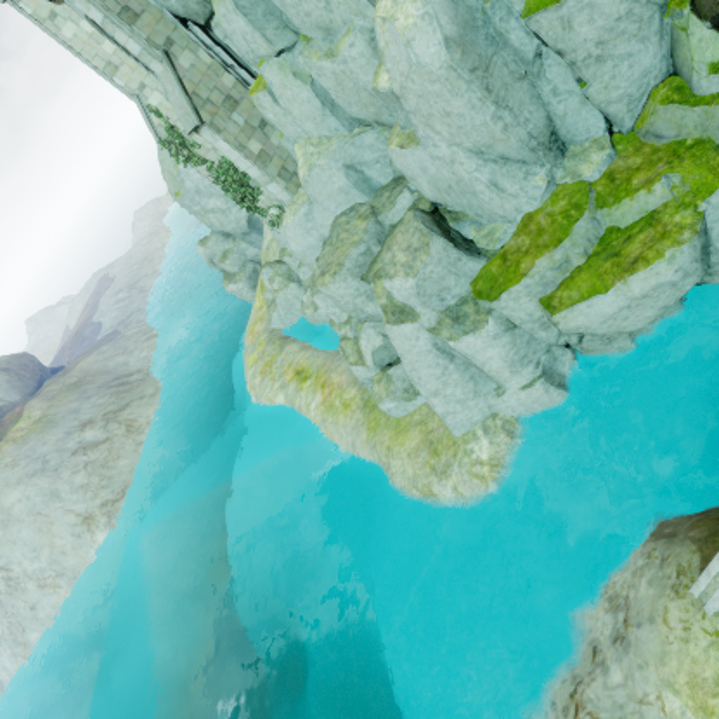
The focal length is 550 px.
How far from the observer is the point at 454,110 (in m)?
11.5

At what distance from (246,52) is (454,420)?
1200cm

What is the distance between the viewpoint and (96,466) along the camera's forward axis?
37.9m

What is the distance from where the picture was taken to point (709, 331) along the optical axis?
11832 millimetres

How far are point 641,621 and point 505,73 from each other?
10871mm

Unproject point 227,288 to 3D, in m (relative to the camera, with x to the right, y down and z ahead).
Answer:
(-7.89, -4.29, 36.32)

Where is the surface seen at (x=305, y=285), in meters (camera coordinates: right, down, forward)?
(-2.33, -3.42, 26.97)

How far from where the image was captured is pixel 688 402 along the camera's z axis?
37.2ft

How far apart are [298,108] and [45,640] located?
33682 millimetres

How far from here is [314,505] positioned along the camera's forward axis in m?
21.2

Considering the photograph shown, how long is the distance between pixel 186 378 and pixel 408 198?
30.5m

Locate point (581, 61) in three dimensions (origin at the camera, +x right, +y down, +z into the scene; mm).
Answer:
(4562, -6041, 11133)

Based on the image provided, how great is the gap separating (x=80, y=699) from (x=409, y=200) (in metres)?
33.1

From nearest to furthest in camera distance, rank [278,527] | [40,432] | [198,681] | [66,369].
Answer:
[278,527]
[198,681]
[40,432]
[66,369]

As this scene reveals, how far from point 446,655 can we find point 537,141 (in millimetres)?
11980

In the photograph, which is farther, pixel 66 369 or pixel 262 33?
pixel 66 369

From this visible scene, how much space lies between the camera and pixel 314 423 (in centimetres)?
2253

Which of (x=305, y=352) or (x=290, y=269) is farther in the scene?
(x=290, y=269)

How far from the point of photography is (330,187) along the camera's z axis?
17.6m

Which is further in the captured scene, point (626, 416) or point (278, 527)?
point (278, 527)

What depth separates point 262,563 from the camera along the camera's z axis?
2365 cm

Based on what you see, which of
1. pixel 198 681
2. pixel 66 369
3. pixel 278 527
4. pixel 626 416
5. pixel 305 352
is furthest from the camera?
pixel 66 369

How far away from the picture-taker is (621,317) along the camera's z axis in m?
11.5
